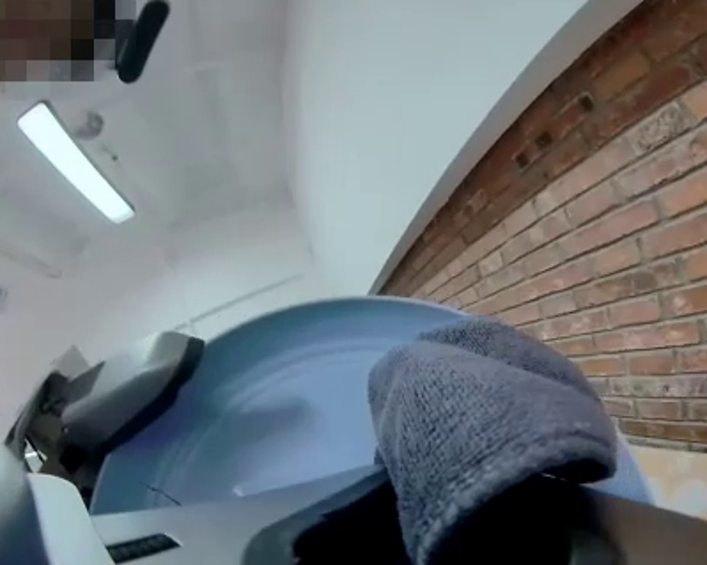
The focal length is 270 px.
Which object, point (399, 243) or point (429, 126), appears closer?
point (429, 126)

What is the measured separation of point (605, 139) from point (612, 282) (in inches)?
11.74

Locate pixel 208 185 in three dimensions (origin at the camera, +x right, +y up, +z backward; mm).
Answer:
(-1638, 1092, -2974)

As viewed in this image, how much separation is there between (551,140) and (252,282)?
10.696 feet

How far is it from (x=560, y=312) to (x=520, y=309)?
15.2cm

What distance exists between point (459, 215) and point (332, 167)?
873mm

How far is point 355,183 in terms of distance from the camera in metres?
1.231

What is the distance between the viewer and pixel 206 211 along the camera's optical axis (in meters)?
3.339

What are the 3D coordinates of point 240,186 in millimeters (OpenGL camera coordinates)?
(-1358, 1130, -3215)

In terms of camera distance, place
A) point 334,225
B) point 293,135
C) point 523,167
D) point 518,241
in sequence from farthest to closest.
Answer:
point 293,135, point 334,225, point 518,241, point 523,167

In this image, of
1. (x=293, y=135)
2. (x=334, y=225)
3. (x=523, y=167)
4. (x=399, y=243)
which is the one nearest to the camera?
(x=523, y=167)

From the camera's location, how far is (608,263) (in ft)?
1.299

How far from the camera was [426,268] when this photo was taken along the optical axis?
1.211 m

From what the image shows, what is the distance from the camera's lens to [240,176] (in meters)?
3.065

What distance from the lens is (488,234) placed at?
29.59 inches

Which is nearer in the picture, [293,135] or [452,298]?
[452,298]

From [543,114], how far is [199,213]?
365.3cm

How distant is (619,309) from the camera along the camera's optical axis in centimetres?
38.6

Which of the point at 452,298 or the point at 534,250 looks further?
the point at 452,298

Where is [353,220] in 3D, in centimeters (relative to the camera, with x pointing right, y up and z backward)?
(-0.5, 32.6, -144.1)

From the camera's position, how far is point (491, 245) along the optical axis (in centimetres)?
75.1

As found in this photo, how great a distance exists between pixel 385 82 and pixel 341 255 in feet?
4.499

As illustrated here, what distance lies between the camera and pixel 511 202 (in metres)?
0.627
